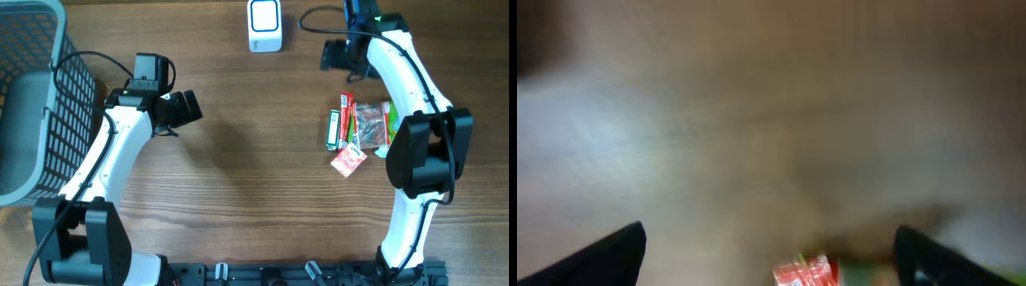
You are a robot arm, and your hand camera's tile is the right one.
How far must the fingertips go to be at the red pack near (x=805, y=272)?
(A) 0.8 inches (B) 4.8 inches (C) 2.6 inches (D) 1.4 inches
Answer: (B) 4.8 inches
